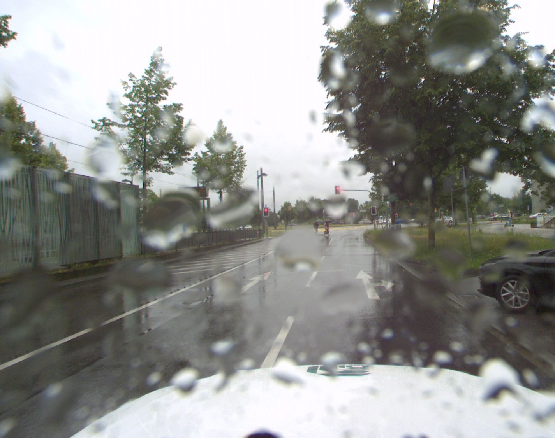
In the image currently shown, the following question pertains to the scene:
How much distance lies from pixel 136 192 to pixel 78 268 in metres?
4.29

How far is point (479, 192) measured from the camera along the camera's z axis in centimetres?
5152

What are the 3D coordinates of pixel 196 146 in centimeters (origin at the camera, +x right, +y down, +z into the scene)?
(-324, -299, 1655)

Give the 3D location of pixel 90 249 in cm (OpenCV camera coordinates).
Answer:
(-553, 91, 1241)

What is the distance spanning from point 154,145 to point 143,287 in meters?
5.56

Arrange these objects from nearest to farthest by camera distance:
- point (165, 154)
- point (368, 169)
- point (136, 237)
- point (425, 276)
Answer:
1. point (425, 276)
2. point (136, 237)
3. point (165, 154)
4. point (368, 169)

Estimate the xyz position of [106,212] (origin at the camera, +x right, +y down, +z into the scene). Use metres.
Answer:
(-5.48, -0.21, 13.43)

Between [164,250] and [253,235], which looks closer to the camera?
[164,250]

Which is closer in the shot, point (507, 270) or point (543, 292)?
point (543, 292)

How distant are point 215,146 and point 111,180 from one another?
12.9m

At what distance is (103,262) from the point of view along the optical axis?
517 inches

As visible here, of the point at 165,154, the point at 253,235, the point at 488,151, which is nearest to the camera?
the point at 488,151

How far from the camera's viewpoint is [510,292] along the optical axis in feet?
18.6

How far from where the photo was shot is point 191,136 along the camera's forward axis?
662 inches

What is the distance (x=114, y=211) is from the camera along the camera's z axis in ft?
45.4

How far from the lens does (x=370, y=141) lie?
1482cm

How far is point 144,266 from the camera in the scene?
14.1 m

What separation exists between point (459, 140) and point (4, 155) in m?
39.0

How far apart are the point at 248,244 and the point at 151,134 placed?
42.8ft

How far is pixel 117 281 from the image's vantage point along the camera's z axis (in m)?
11.3

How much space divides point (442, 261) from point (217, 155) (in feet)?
59.8

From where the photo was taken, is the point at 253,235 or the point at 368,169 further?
the point at 253,235

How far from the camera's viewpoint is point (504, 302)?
18.8 feet
